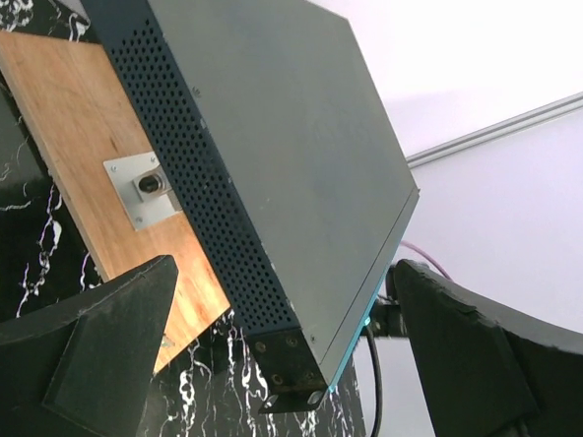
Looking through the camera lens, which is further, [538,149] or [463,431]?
[538,149]

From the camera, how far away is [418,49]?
2.300 ft

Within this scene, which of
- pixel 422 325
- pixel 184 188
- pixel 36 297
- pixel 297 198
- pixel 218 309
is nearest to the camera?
pixel 422 325

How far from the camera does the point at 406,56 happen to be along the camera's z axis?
713 mm

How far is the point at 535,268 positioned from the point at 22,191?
3.274 ft

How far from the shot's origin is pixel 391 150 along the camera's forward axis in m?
0.54

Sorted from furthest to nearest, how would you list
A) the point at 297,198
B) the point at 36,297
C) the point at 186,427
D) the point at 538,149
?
the point at 538,149 > the point at 186,427 > the point at 36,297 > the point at 297,198

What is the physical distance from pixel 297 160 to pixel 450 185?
33.68 inches

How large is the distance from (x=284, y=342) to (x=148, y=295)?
0.417 ft

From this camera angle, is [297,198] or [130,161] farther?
[130,161]

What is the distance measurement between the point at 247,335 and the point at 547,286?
88.4 centimetres

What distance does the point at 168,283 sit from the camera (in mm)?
140

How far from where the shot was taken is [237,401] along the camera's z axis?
0.59m

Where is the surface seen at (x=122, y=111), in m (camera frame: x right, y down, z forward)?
(-0.246, -0.155, 0.553)

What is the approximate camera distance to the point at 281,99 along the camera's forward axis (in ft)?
0.95

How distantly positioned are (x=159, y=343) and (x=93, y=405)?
0.04 m

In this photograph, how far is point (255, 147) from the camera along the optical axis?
9.40 inches

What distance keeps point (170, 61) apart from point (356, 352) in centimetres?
94.5

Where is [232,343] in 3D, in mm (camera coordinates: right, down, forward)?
(-95, 202, 622)

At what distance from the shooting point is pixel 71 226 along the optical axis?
44.9 cm

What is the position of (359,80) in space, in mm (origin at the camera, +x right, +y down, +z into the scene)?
(92, -186, 513)

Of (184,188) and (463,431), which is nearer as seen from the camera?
(463,431)

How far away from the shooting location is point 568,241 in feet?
2.87
